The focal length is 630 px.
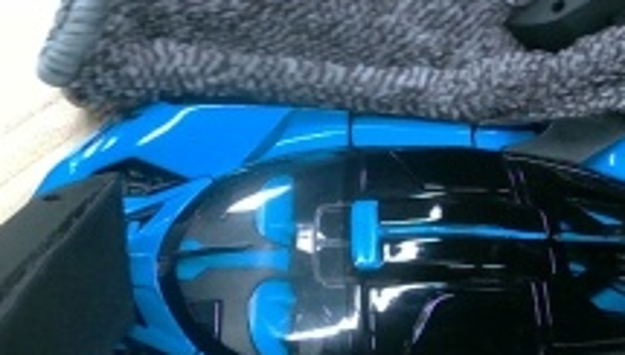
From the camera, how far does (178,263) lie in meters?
0.10

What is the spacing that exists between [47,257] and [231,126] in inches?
2.07

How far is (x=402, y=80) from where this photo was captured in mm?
125

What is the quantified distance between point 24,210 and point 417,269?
56 millimetres

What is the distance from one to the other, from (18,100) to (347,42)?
0.08 meters

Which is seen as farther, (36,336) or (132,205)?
(132,205)

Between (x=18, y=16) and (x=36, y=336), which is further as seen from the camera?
(x=18, y=16)

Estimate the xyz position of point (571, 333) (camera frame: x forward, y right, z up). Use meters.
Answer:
(0.097, 0.040, -0.024)

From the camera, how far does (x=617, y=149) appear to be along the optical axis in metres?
0.12

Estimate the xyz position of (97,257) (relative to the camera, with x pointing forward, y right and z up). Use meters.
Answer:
(0.081, -0.027, -0.010)

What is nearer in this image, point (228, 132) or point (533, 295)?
point (533, 295)

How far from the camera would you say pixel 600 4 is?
0.12 metres

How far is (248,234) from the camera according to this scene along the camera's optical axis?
10.7cm

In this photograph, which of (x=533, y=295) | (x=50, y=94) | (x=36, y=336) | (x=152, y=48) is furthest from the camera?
(x=50, y=94)

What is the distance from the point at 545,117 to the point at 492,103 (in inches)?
0.43

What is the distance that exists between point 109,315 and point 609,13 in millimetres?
110

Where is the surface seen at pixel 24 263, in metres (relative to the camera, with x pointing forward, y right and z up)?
(0.068, -0.031, -0.009)

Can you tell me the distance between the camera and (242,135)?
0.12m

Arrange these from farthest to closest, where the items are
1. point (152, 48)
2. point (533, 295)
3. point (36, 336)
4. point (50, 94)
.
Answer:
1. point (50, 94)
2. point (152, 48)
3. point (533, 295)
4. point (36, 336)

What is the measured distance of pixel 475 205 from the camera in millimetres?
102

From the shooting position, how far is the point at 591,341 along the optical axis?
9.7cm

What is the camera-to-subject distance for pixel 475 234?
9.9cm

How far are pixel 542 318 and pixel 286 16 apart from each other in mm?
71
